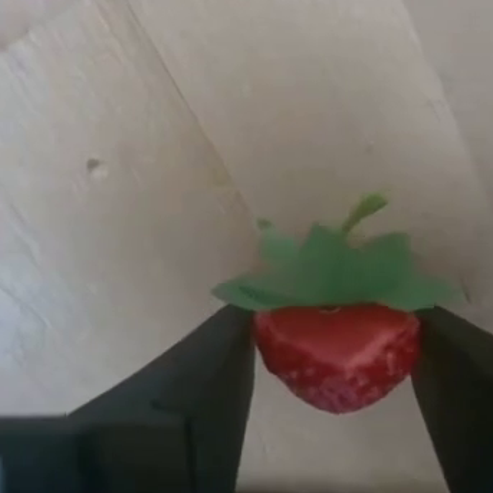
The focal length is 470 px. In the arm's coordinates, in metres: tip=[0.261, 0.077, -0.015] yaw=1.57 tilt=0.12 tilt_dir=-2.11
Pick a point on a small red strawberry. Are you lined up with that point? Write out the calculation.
Small red strawberry: pixel (338, 357)
Spot straight below the gripper: (339, 318)
Error right in the image ≈ 0.000 m
Error up in the image ≈ 0.006 m (measured parallel to the ground, though from here the point appears below the landing spot)
Image right, in the arm's axes = (cos(yaw), sin(yaw)) = (cos(1.57), sin(1.57)) = (0.001, 1.000)
Image up, in the arm's axes = (-sin(yaw), cos(yaw)) = (-1.000, 0.001)
Move = error right × image right + error up × image up = 0.000 × (0.001, 1.000) + 0.006 × (-1.000, 0.001) = (-0.006, 0.000) m
Target = tip + move = (0.261, 0.077) + (-0.006, 0.000) = (0.255, 0.077) m
Length of the move = √((-0.006)² + 0.000²) = 0.006 m
Lined up (within 0.02 m)? 0.006 < 0.02, so yes
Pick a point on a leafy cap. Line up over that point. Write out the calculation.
Leafy cap: pixel (332, 265)
Spot straight below the gripper: (339, 318)
Error right in the image ≈ -0.002 m
Error up in the image ≈ 0.015 m
Image right, in the arm's axes = (cos(yaw), sin(yaw)) = (cos(1.57), sin(1.57)) = (0.001, 1.000)
Image up, in the arm's axes = (-sin(yaw), cos(yaw)) = (-1.000, 0.001)
Move = error right × image right + error up × image up = -0.002 × (0.001, 1.000) + 0.015 × (-1.000, 0.001) = (-0.015, -0.002) m
Target = tip + move = (0.261, 0.077) + (-0.015, -0.002) = (0.246, 0.075) m
Length of the move = √((-0.015)² + (-0.002)²) = 0.015 m
Already lined up (within 0.02 m)? 0.015 < 0.02, so yes
